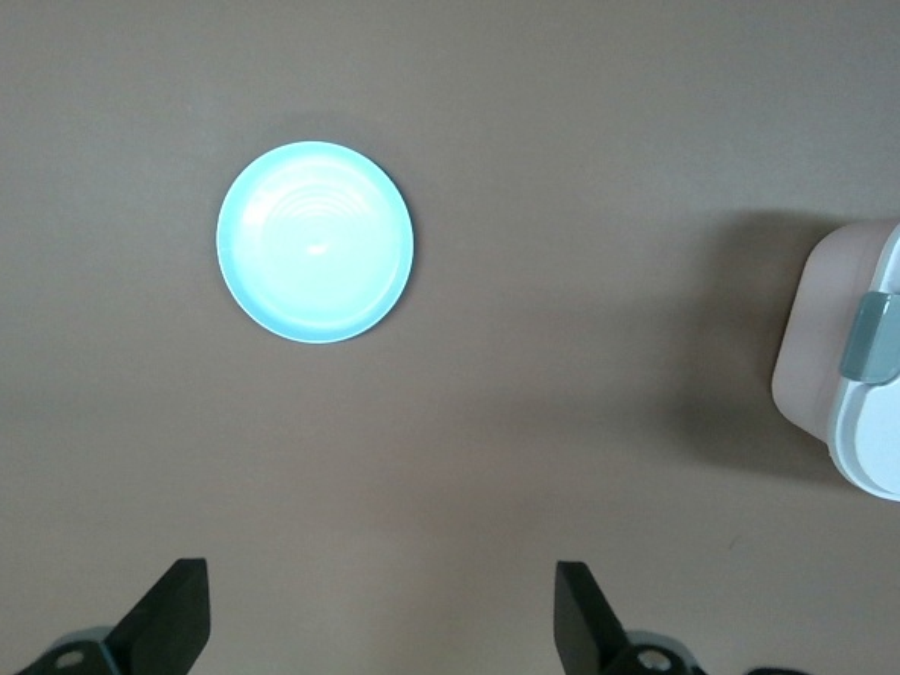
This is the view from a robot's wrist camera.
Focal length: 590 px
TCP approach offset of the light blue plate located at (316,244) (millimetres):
410
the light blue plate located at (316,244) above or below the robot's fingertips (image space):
above
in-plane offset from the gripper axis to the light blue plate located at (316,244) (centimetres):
left: 8.7, up: 14.8
